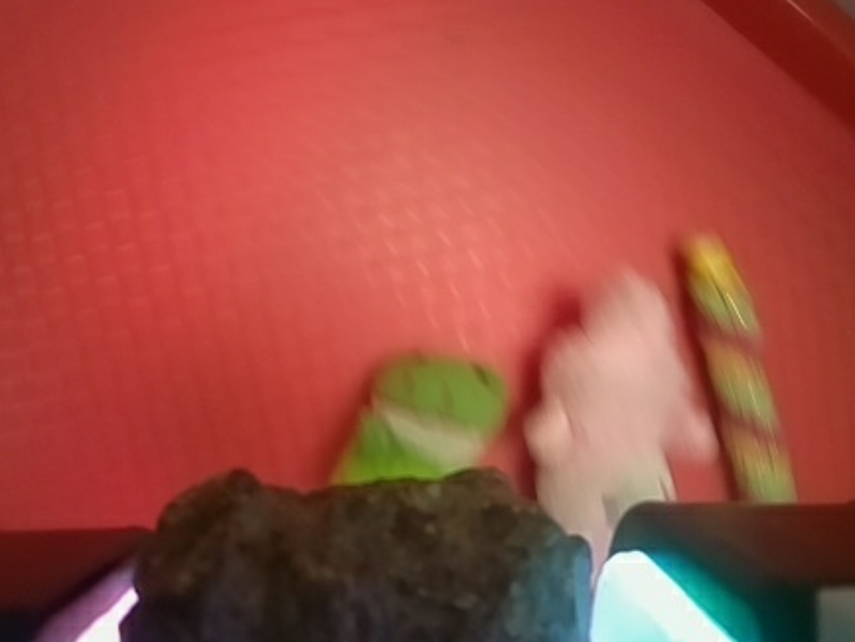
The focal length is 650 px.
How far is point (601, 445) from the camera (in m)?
0.19
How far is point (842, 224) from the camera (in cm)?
21.3
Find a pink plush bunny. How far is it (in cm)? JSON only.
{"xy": [615, 409], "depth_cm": 18.5}
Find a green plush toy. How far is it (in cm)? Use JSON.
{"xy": [435, 415], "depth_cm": 18.9}
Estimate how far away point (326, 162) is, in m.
0.20
